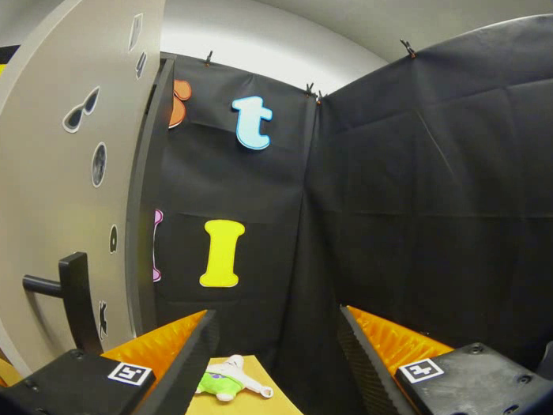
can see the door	true
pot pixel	not in view
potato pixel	not in this picture
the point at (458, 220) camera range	22.3 in
